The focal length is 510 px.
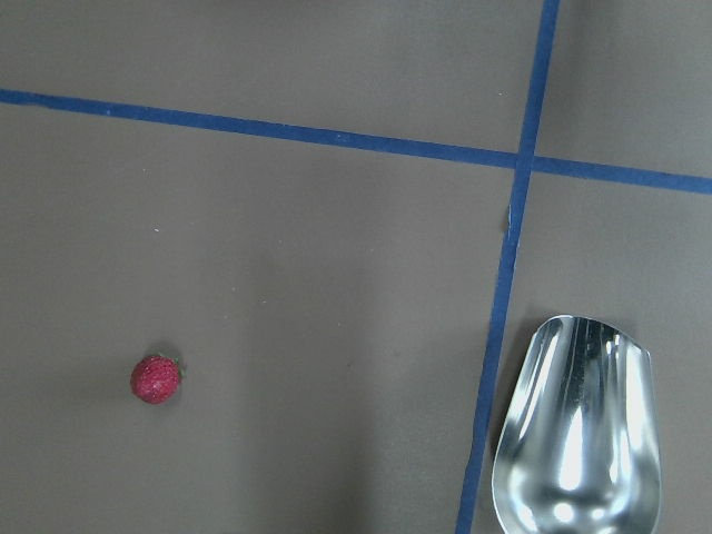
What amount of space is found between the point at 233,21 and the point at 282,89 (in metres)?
0.058

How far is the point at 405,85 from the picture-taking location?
0.339 m

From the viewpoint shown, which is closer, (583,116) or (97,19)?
(583,116)

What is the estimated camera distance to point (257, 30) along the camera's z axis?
1.140 feet

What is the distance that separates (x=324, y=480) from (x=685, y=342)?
0.833ft

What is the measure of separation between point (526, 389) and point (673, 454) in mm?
106

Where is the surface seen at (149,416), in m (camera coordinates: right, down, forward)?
(-0.148, 0.108, 0.366)

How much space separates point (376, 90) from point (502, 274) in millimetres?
147

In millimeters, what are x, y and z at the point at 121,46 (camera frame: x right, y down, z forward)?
(-164, -153, 358)

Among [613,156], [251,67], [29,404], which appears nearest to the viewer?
[613,156]

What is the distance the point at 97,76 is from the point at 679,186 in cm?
39.6

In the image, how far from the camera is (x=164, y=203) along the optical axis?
0.359 metres

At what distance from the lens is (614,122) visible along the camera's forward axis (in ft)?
1.070

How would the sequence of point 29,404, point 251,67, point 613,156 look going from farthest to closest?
point 29,404 > point 251,67 > point 613,156

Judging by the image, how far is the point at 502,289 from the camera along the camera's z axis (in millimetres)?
337

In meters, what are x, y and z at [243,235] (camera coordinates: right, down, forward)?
(-0.079, -0.021, 0.354)

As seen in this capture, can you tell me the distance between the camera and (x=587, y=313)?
333 mm

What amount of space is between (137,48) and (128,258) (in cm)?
14.6

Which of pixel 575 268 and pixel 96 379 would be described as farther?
pixel 96 379

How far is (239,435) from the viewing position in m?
0.360

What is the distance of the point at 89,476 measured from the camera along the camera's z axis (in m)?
0.372

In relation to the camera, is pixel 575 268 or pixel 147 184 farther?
pixel 147 184

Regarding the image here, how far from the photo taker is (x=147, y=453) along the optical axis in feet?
1.204
